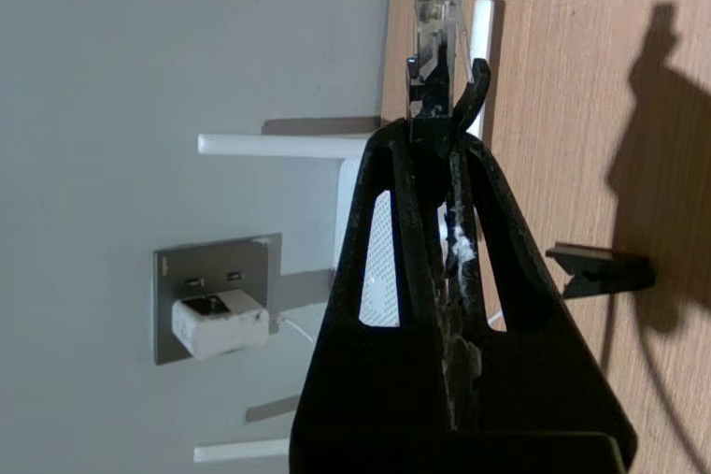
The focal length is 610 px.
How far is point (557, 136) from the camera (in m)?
0.413
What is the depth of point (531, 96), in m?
0.429
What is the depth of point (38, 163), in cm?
38.8
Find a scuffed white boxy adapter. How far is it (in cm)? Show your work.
Position in the image: (217, 321)
Edge pixels: (173, 333), (268, 313)
Size in pixels = sqrt((268 - 173)^2 + (333 - 313)^2) = 97 px
Physical size ≈ 7.2 cm
Depth = focal length * physical size / size in pixels = 610 * 7.2 / 97 = 45.3 cm
